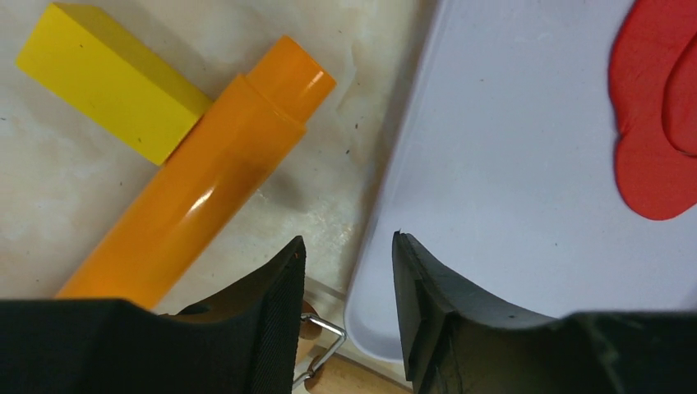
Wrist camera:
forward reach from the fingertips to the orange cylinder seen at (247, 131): 0.5 inches
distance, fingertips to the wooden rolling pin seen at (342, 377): 3.4 inches
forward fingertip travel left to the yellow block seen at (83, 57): 0.8 inches
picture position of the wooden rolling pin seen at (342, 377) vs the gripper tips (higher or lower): lower
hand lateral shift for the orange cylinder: 1.4 inches left
